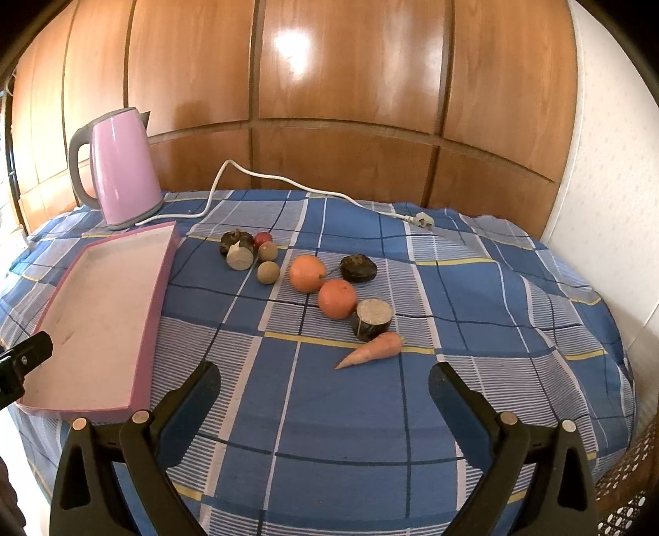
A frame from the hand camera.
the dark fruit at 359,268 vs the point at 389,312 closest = The point at 389,312.
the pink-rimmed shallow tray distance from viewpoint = 21 cm.
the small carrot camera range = 20 cm.
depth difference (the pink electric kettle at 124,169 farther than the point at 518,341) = 9 cm.
